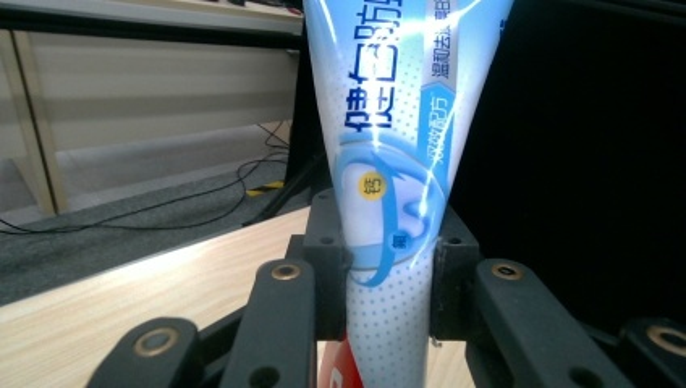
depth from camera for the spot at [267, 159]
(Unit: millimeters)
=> 2044 millimeters
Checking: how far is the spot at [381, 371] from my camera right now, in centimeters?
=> 8.4 centimeters
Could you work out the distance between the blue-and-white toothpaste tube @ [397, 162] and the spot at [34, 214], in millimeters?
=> 1639 millimeters
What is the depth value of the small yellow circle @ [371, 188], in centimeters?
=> 8.0 centimeters
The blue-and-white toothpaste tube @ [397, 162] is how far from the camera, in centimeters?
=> 7.9 centimeters
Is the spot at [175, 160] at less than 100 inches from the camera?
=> yes
